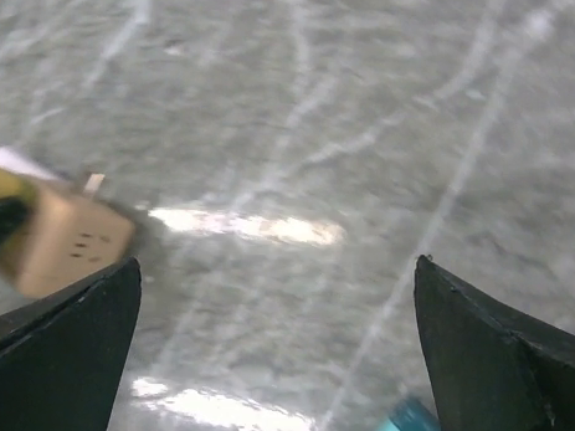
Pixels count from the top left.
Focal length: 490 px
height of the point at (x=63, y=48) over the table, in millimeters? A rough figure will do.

0

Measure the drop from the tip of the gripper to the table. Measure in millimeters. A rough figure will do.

143

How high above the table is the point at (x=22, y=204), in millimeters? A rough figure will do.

74

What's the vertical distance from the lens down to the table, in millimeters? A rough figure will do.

288

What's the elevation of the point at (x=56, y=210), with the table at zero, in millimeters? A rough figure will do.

66

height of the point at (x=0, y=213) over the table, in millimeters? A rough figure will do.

84

